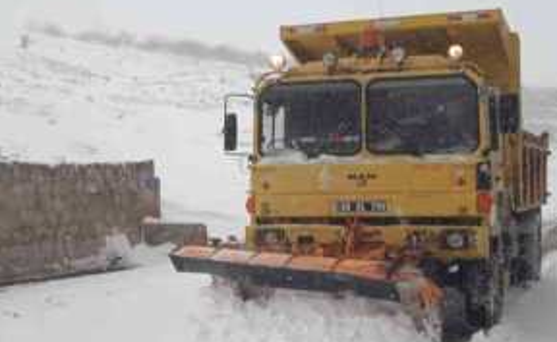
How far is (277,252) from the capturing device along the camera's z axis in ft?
21.8

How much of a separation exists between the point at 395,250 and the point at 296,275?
1284mm

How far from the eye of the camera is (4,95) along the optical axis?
24.7 meters

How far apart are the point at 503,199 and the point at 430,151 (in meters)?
1.41

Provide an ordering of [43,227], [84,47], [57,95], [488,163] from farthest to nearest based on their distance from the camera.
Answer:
[84,47], [57,95], [43,227], [488,163]

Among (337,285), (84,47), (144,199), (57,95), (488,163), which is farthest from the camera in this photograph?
(84,47)

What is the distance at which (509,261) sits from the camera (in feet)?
28.4

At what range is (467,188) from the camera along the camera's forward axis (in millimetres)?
6575

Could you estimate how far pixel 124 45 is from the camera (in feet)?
190

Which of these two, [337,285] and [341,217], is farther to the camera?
[341,217]

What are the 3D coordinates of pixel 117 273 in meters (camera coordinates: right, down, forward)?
(-2.60, 1.65, 11.50)

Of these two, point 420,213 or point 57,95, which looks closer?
point 420,213

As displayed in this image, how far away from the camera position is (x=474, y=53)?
8.41 meters

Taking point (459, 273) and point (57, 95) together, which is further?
point (57, 95)

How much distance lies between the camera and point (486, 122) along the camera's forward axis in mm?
6780

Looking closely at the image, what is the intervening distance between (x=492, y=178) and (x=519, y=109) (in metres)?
1.02

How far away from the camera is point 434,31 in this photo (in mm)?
7873

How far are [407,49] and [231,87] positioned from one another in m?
38.1

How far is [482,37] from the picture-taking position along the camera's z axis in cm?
806

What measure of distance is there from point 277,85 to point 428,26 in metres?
1.80

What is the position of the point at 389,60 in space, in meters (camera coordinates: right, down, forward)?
(1.11, -1.10, 7.15)

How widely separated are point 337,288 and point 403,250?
3.92 ft

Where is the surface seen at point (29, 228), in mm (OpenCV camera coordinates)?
(-3820, 894, 10968)
